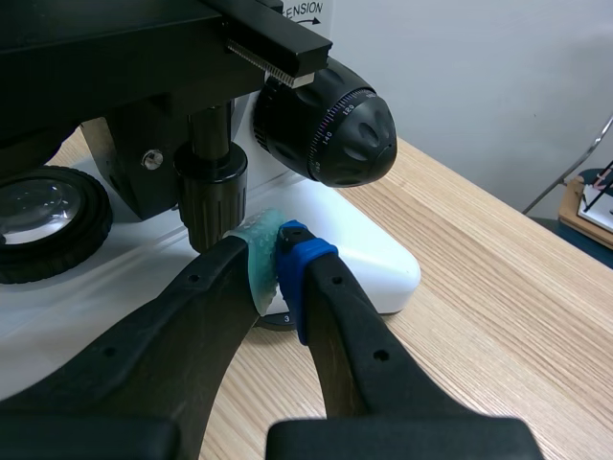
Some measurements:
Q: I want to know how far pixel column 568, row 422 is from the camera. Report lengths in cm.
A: Maybe 22.5 cm.
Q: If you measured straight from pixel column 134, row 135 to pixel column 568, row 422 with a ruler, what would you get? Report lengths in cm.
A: Somewhere around 28.7 cm.
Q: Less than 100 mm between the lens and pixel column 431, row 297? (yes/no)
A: no
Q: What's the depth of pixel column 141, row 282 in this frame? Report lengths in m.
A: Looks like 0.177 m.
